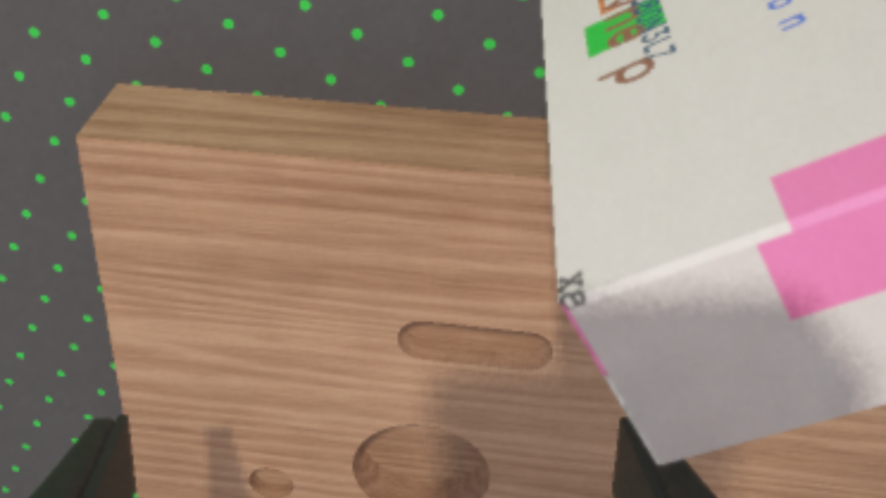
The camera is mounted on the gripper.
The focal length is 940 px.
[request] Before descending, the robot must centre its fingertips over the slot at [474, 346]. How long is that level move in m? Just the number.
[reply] 0.025
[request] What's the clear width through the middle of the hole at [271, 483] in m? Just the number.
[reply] 0.013
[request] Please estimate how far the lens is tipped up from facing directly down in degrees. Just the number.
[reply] 36
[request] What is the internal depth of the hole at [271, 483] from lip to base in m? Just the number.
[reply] 0.005
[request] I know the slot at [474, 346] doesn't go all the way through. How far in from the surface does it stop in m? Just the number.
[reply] 0.007
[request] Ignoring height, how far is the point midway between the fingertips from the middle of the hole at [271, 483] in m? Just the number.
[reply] 0.082
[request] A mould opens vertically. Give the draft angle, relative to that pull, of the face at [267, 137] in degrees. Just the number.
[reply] 0
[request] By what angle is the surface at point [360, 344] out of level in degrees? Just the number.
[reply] 0
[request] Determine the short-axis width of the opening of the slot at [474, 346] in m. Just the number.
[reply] 0.012
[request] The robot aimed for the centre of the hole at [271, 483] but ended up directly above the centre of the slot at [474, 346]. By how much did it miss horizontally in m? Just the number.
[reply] 0.077
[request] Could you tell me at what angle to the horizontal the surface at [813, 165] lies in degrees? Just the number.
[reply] 90
